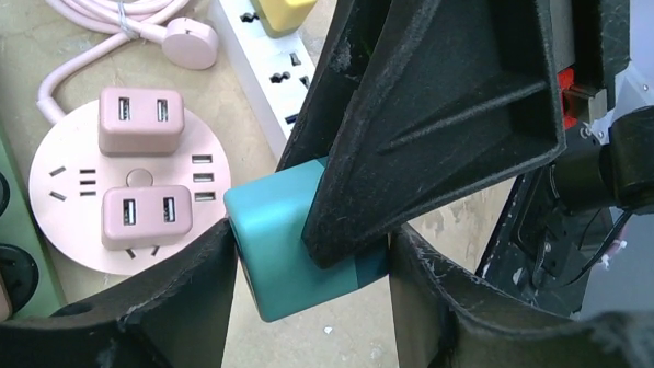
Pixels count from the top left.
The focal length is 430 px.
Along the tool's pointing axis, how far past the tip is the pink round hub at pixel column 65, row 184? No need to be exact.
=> Approx. 0.06 m
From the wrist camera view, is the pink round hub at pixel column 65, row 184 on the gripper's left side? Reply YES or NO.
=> YES
